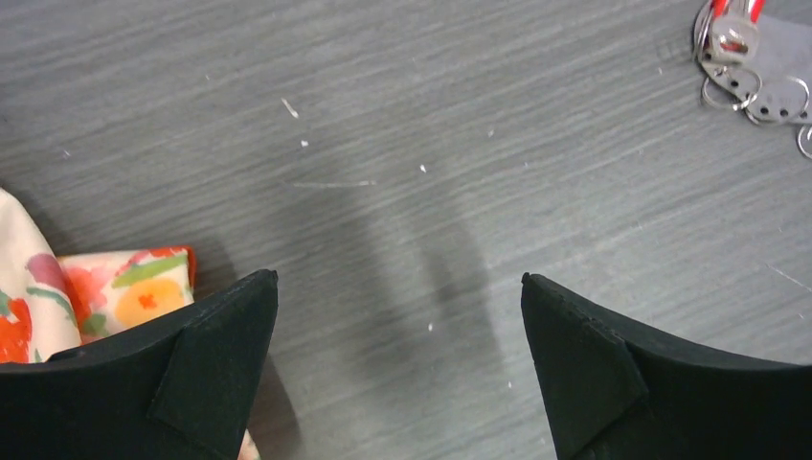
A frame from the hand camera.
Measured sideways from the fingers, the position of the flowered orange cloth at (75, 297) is 121 mm left.
